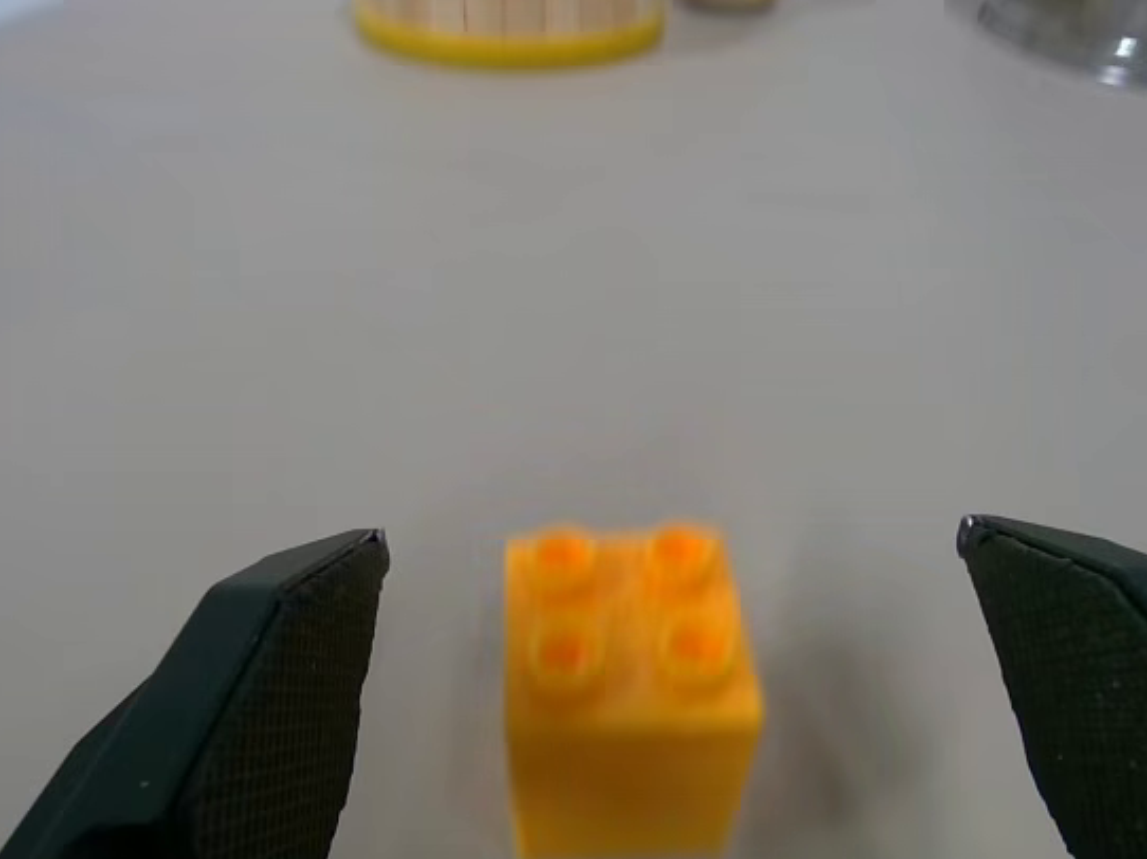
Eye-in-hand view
length of the orange-yellow cube seen at [629, 690] (inches):
1.9
the orange-yellow cube seen at [629, 690] width (real) (inches):
1.3
